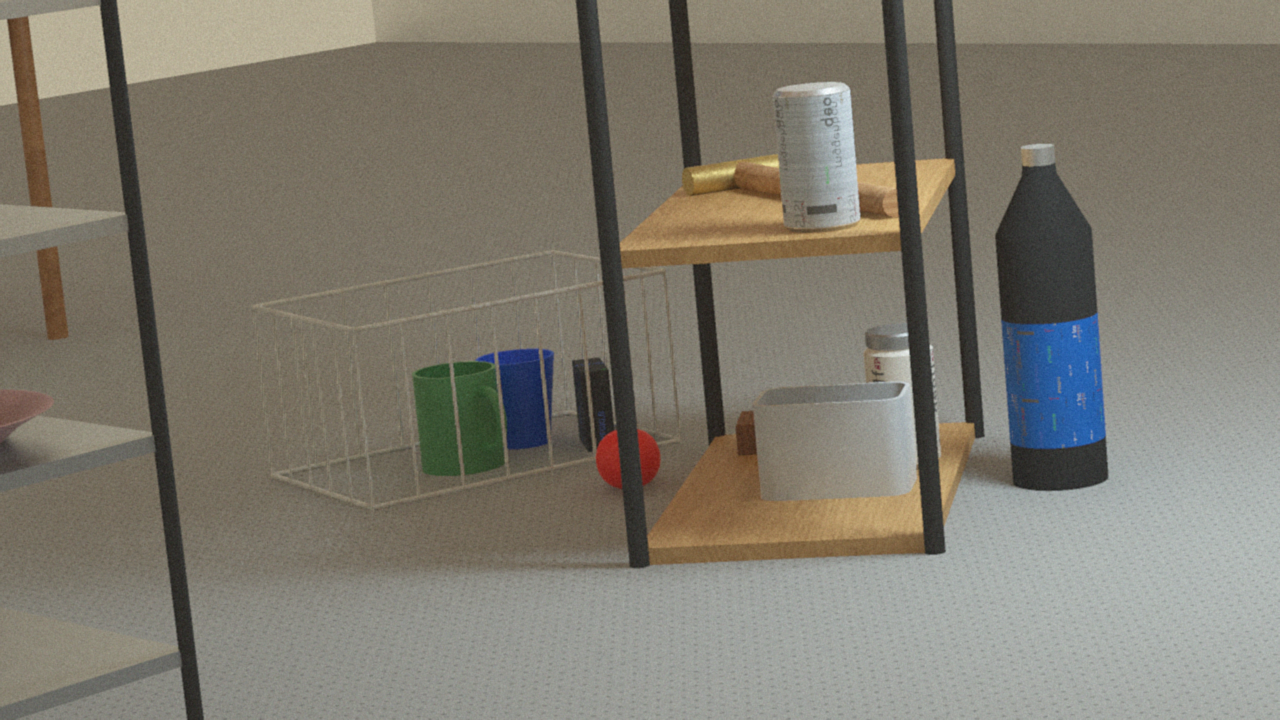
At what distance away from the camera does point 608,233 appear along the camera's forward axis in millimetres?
2829

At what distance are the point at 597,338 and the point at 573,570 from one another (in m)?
1.127

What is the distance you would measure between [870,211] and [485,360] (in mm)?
668

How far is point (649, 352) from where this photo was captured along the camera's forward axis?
3.393 meters

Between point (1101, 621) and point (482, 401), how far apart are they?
0.910 meters

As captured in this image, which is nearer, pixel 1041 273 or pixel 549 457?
pixel 1041 273

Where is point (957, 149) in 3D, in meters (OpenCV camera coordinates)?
(0.308, -0.204, 3.215)

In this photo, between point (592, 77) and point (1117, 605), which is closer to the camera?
point (1117, 605)

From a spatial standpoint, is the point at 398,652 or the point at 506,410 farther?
the point at 506,410

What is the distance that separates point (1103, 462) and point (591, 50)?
2.073 ft

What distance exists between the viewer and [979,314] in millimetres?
3928

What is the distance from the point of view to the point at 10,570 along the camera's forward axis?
309.5cm

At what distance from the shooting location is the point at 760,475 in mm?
3025

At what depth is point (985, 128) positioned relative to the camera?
5631mm

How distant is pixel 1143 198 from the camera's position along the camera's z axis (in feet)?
15.417

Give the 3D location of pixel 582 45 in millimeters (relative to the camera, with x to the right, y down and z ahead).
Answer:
(-49, -266, 2802)

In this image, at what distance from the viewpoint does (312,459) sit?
136.32 inches

